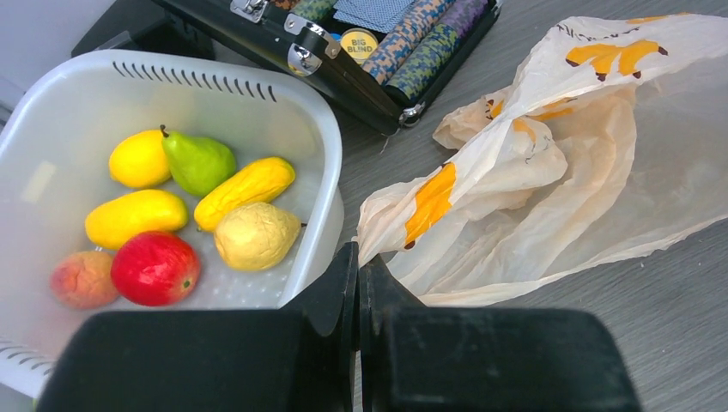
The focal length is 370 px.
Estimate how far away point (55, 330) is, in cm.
36.4
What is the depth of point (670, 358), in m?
0.327
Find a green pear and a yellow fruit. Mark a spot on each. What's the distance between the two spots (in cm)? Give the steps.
Green pear: pixel (201, 158), depth ≈ 40.4 cm
Yellow fruit: pixel (261, 180), depth ≈ 40.9 cm
Difference across the image ≈ 6.9 cm
Depth difference = 40.9 − 40.4 = 0.5 cm
Straight-line distance = √(difference across the image² + depth difference²) = √(6.9² + 0.5²) = 6.9 cm
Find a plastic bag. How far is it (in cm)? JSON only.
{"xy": [582, 179], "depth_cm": 26.6}
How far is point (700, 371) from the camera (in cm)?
32.0
